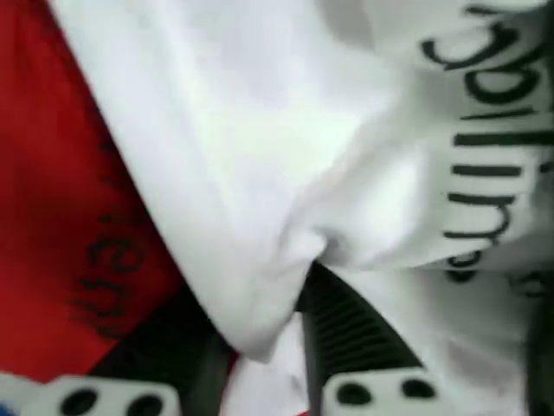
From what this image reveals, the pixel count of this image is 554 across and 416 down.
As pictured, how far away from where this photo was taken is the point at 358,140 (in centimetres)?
11.2

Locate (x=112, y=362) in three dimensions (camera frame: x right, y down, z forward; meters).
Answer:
(-0.035, 0.033, 0.084)

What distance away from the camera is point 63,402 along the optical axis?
70mm

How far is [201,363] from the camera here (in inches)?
3.35

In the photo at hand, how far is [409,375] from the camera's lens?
0.077 meters

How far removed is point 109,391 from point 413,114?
99 millimetres

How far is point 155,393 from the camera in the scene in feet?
0.236

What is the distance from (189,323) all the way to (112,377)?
0.022 m

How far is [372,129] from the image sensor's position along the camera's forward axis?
11.1cm

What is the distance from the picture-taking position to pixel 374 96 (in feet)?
0.351

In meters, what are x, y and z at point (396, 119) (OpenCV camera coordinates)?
(0.033, -0.025, 0.110)

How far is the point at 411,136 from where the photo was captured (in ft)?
0.365

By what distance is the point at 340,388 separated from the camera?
75 millimetres

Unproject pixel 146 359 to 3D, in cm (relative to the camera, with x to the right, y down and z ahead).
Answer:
(-2.8, 3.3, 8.5)
